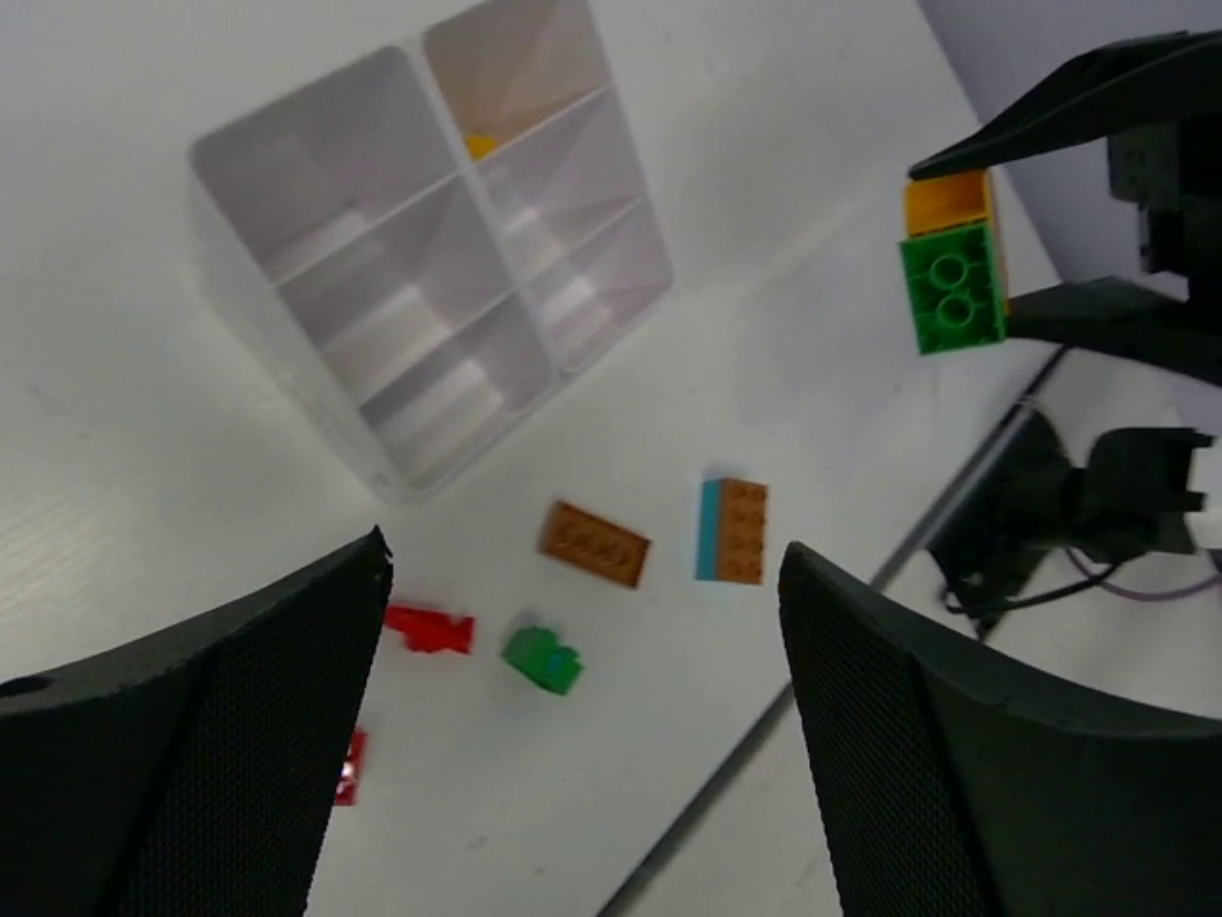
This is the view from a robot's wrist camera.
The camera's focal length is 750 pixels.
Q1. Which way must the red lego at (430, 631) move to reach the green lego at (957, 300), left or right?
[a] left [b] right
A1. [b] right

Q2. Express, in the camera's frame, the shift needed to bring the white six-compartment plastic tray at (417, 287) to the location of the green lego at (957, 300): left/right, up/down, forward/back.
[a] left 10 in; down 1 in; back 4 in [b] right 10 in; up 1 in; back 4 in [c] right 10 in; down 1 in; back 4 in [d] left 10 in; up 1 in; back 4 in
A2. [c] right 10 in; down 1 in; back 4 in

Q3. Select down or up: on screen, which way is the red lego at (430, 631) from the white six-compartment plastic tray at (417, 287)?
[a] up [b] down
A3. [b] down

